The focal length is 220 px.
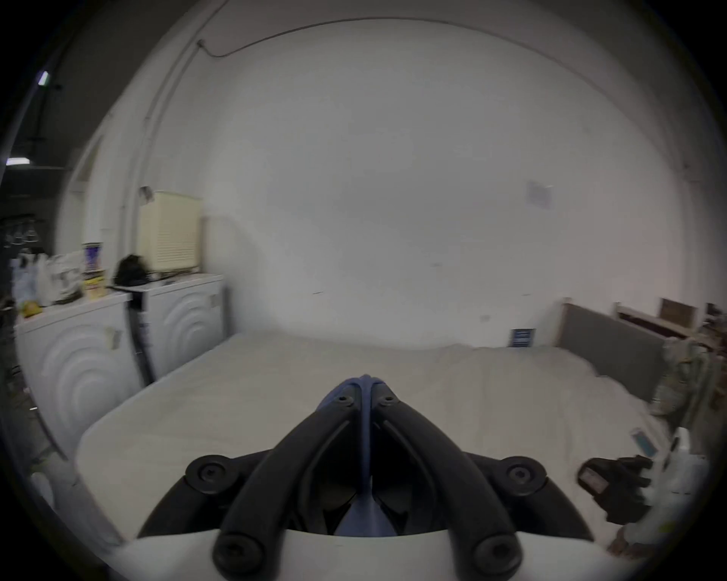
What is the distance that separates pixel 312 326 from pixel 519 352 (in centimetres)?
123.2

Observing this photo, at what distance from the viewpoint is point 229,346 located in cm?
96.5

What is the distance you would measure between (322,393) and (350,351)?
38.4 cm

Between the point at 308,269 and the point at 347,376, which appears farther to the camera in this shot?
the point at 308,269

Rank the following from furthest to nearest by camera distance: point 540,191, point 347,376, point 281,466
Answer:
point 540,191 > point 347,376 > point 281,466

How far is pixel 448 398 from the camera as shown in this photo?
670 millimetres

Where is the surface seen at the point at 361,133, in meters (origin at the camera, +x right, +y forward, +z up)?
(-0.013, 1.036, 0.917)

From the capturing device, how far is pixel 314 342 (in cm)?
113.5

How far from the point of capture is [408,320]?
115.7 cm

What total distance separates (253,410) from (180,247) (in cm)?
107.4

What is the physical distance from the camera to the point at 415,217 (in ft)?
3.546

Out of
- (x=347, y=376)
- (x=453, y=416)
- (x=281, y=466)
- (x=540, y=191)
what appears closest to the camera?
(x=281, y=466)

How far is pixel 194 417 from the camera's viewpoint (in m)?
0.446

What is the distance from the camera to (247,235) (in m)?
1.196

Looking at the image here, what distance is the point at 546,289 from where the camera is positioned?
1.039 meters

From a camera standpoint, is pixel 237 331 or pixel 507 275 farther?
pixel 237 331

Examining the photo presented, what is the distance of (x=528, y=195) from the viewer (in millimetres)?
976

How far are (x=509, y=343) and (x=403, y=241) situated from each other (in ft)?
2.981

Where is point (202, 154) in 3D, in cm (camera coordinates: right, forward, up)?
(-127.3, 115.8, 108.5)

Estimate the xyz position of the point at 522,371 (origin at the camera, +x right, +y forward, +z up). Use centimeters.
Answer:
(75.4, 80.4, -38.2)

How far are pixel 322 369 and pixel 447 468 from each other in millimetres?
891

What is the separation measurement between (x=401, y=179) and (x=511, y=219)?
0.679 meters
